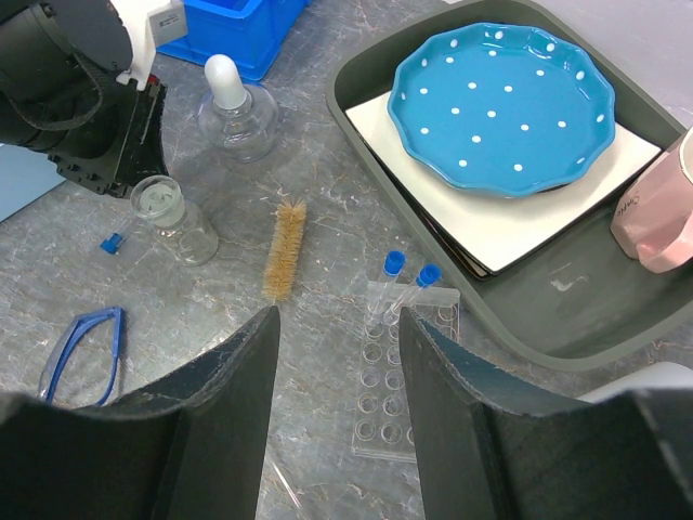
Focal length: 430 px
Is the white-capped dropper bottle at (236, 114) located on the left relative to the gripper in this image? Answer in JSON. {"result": true}
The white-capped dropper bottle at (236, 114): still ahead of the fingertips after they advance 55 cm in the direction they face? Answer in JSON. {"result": false}
